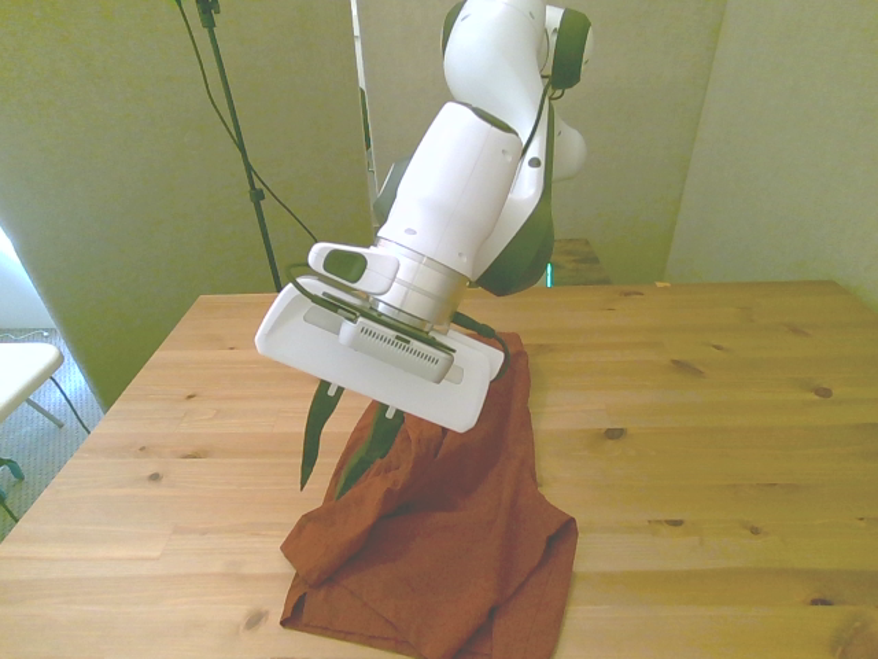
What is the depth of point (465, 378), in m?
0.468
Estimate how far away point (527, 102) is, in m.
0.591
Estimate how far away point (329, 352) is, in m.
0.443
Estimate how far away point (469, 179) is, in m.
0.417
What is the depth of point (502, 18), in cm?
59.5
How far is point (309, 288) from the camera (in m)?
0.429
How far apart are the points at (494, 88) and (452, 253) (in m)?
0.272
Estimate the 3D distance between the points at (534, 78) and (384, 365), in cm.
37.4
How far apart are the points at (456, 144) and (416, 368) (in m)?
0.184
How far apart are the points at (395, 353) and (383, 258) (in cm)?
8.3
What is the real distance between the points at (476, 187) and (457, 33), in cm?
29.7
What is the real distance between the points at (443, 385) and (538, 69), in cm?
38.7
